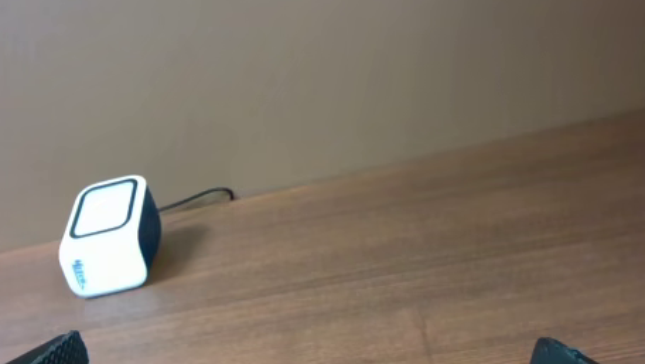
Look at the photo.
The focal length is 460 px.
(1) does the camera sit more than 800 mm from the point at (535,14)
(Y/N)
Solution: N
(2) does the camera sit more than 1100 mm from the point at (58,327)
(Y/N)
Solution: N
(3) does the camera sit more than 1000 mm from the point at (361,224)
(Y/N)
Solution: N
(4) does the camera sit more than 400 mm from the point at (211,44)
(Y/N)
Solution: Y
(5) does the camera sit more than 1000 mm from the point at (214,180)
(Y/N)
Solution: N
